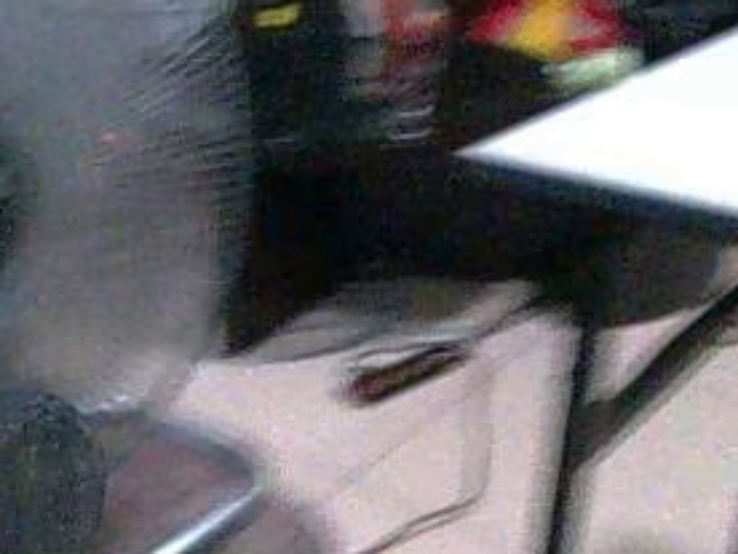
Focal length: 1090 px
Q: Can you see whether the spot at (610, 424) or the spot at (73, 531) is farther from the camera?
A: the spot at (610, 424)
Q: Is the spot at (30, 493) nearer to the point the photo was taken from than the spot at (554, 175)? True or false?
A: true
Q: depth from camera for the spot at (148, 121)
A: 617mm
Q: Judge whether the spot at (701, 84) lies more than 2000mm away from the camera. True or false?
A: false
Q: In this image, is the spot at (164, 477) over 500mm away from the camera? True or false?
A: true
